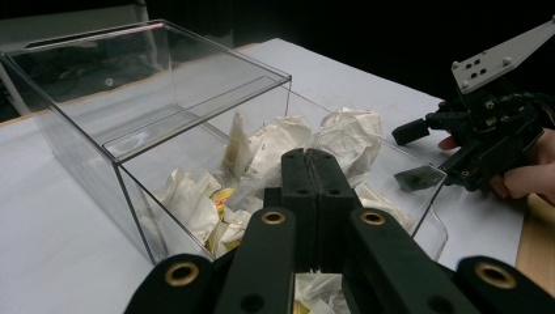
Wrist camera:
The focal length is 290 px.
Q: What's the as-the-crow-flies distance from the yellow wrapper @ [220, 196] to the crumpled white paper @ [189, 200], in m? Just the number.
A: 0.029
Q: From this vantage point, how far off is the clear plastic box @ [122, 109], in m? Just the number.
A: 0.334
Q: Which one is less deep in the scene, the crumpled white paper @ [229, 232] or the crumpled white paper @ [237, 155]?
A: crumpled white paper @ [229, 232]
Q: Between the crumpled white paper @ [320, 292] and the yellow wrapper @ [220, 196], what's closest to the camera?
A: crumpled white paper
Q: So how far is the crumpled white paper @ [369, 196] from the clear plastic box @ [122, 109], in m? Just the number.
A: 0.293
